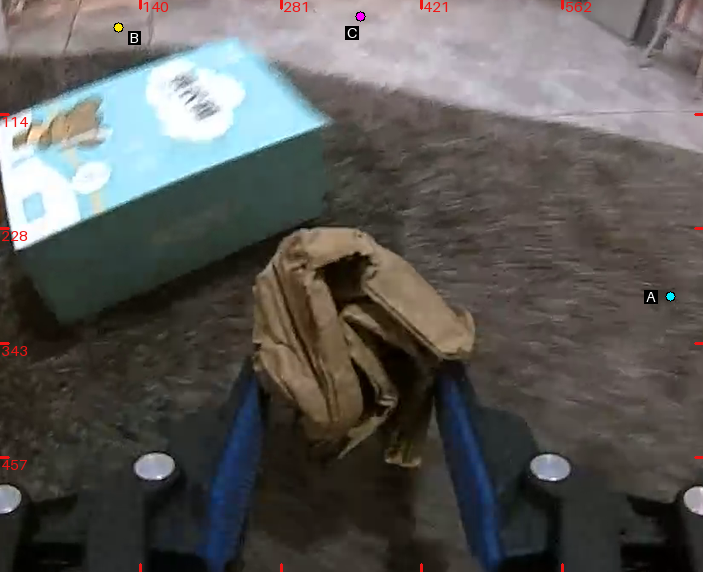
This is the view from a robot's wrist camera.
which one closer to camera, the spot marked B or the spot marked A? The spot marked A.
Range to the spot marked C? 67.6 inches.
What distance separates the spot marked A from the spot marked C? 71.4 inches.
